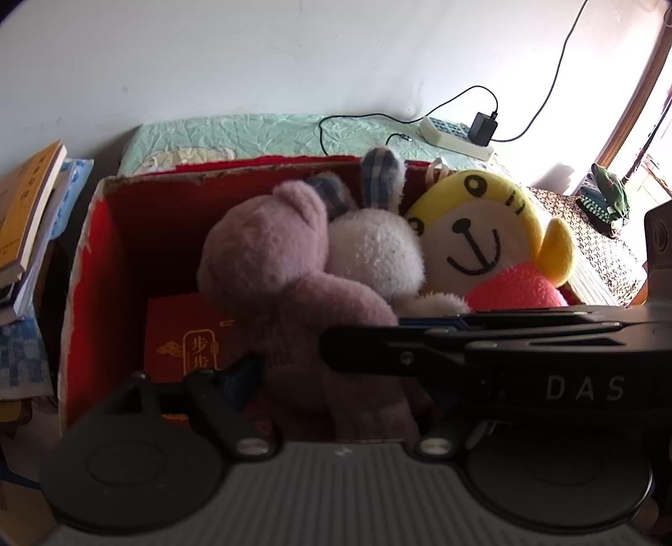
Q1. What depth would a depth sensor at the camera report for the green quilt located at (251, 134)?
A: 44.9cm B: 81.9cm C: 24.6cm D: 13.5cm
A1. A: 44.9cm

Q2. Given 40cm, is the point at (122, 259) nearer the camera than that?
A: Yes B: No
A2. A: Yes

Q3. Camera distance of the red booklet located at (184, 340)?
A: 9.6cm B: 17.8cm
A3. B: 17.8cm

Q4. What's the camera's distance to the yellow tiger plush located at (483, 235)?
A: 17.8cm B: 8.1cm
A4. A: 17.8cm

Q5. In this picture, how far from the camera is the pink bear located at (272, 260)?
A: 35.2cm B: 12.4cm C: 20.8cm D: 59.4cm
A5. B: 12.4cm

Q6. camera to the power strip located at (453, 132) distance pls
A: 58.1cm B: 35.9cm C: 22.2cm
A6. A: 58.1cm

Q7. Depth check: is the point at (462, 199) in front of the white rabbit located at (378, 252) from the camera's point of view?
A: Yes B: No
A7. B: No

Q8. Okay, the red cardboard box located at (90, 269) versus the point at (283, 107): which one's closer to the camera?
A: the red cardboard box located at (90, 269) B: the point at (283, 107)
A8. A: the red cardboard box located at (90, 269)

